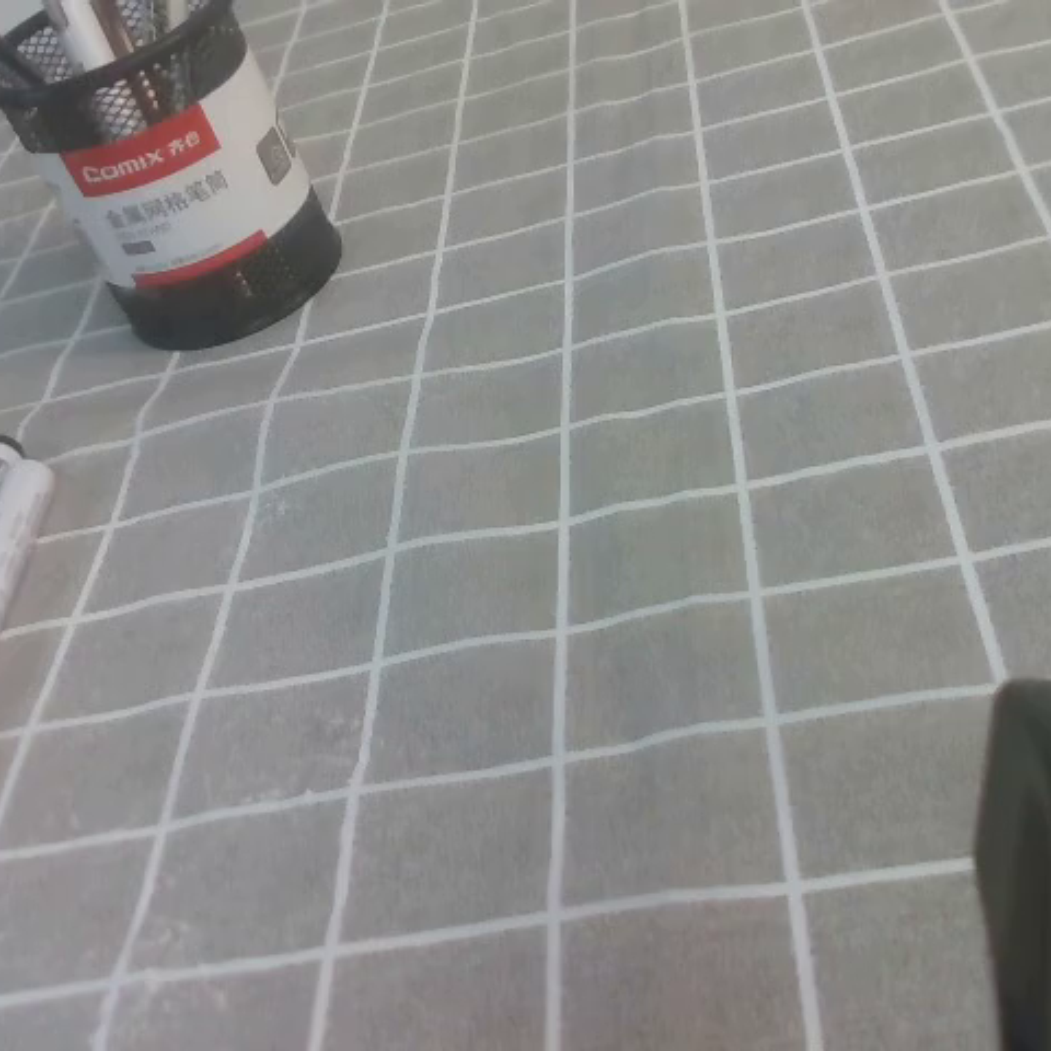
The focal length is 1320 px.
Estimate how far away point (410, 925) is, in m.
0.28
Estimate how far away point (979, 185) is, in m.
0.41
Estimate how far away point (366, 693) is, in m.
0.33
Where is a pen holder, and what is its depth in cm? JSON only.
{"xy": [158, 147], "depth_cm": 42.7}
